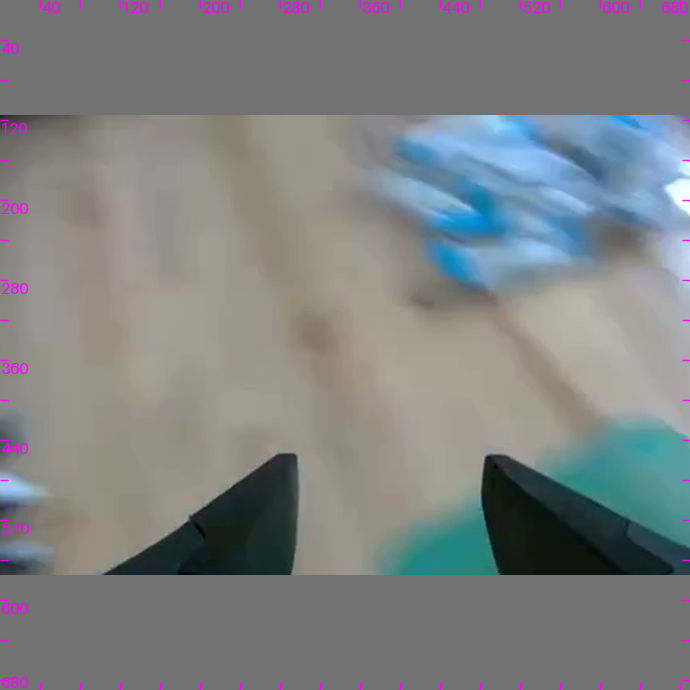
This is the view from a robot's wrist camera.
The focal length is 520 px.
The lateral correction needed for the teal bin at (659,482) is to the right.
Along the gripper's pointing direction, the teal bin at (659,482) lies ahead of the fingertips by 3 in.
